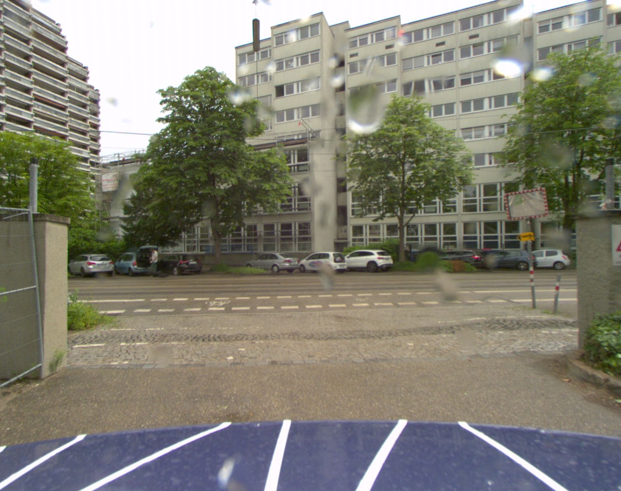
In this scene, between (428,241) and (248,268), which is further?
(428,241)

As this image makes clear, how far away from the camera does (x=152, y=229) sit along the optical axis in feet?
86.3

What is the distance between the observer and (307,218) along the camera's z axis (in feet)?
105

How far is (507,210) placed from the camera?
9.09 m

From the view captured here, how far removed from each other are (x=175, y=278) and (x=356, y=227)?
78.7ft

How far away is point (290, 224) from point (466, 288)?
2481 centimetres

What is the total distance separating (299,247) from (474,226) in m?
20.6

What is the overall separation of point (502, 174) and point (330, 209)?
16.8 meters

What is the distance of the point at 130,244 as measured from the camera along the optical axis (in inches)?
1058

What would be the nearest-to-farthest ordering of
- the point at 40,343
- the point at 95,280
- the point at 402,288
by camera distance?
the point at 40,343
the point at 402,288
the point at 95,280

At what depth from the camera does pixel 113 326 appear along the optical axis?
803 cm

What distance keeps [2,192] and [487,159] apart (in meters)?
40.5

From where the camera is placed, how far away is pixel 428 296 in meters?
12.6

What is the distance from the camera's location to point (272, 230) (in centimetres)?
3557

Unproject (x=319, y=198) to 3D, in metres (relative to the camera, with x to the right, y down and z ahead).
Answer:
(0.73, -4.45, 32.72)

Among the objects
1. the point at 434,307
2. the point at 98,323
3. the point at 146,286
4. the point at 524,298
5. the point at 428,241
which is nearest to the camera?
the point at 98,323

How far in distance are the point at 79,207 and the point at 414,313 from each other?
2261 centimetres

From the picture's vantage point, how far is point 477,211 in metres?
37.2

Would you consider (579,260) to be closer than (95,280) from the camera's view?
Yes

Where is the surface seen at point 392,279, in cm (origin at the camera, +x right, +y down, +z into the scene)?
(453, 189, 1949)

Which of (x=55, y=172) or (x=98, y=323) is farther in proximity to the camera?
(x=55, y=172)

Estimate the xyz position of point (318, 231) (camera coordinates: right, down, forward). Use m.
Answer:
(0.63, -1.29, 32.38)

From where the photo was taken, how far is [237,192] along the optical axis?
78.5ft
